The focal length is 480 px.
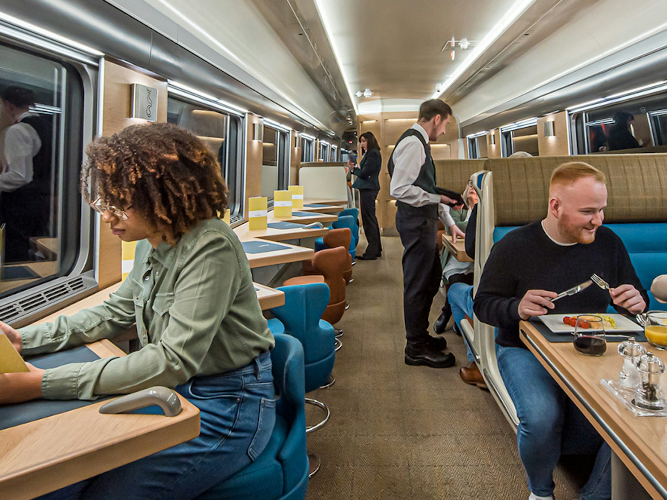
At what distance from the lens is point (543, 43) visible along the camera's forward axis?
6071mm

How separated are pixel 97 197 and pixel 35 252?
1.27m

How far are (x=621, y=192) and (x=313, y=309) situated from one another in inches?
78.4

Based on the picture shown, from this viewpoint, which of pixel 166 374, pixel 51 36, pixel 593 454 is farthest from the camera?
pixel 593 454

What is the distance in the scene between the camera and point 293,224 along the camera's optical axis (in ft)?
15.9

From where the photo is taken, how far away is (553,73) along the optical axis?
19.3 ft

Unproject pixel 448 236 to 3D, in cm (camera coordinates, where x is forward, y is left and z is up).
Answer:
(407, -101, 14)

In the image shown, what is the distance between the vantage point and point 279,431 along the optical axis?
5.09ft

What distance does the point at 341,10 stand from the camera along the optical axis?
541 centimetres

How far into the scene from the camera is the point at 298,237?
4.31 metres

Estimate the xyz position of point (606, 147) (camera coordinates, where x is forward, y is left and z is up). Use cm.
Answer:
(504, -303, 115)

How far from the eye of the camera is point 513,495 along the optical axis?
2.23 metres

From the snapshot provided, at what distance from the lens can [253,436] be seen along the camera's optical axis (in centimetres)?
142

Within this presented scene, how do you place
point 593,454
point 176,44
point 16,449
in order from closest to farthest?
point 16,449 < point 593,454 < point 176,44

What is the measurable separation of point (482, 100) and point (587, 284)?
8.33m

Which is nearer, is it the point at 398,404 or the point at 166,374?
the point at 166,374

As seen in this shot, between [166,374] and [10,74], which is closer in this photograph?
[166,374]

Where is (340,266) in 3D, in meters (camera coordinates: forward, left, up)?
(3.25, -0.06, -0.09)

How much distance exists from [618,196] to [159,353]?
8.82 ft

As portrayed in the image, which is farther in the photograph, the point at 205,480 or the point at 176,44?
the point at 176,44

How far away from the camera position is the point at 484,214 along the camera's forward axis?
8.75ft

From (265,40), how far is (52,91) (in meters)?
3.77

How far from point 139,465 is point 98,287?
1681 millimetres
